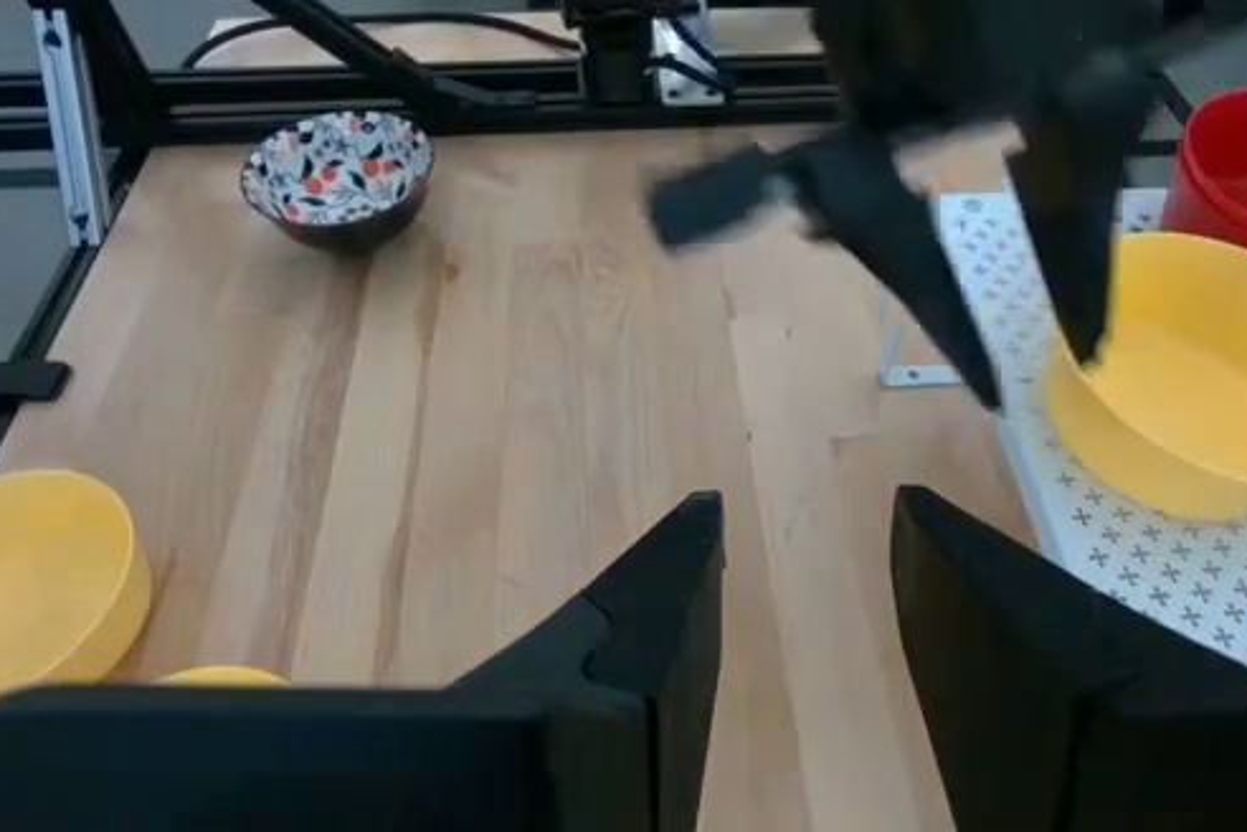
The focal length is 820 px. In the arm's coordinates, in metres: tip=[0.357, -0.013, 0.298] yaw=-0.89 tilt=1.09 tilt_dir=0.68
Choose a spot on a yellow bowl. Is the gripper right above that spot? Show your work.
Yellow bowl: pixel (1233, 404)
Spot straight below the gripper: below the picture
Offset right in the picture ~ 0.197 m
Offset up in the picture ~ 0.154 m
Picture right, in the arm's axes = (cos(yaw), sin(yaw)) = (cos(-0.89), sin(-0.89)) = (0.629, -0.777)
Picture up, in the arm's axes = (-sin(yaw), cos(yaw)) = (0.777, 0.629)
Move = offset right * picture right + offset up * picture up = 0.197 * (0.629, -0.777) + 0.154 * (0.777, 0.629) = (0.244, -0.056) m
New position = tip + move = (0.357, -0.013) + (0.244, -0.056) = (0.601, -0.069) m
Distance to move = sqrt(0.244**2 + (-0.056)**2) = 0.250 m
Lined up (within 0.02 m)? 0.250 >= 0.02, so no
